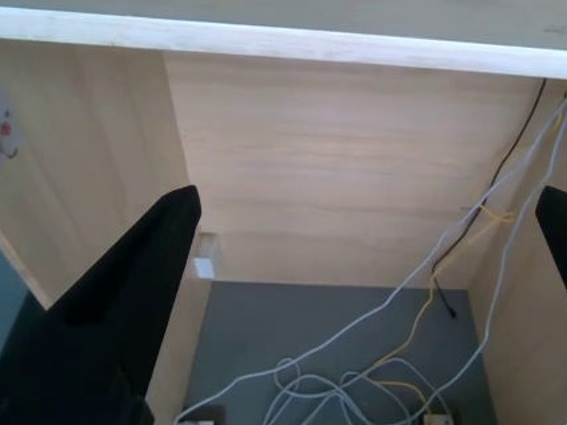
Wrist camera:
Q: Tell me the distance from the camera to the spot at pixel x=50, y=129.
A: The spot at pixel x=50, y=129 sits about 0.530 m away.
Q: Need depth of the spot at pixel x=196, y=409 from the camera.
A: Roughly 1.118 m.
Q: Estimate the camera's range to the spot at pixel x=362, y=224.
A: I'd say 1.123 m.
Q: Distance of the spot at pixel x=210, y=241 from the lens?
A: I'd estimate 1.156 m.
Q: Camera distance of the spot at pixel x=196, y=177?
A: 1.051 m.
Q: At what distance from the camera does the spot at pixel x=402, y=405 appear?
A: Roughly 1.083 m from the viewpoint.
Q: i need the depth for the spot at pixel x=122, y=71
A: The spot at pixel x=122, y=71 sits about 0.690 m away.
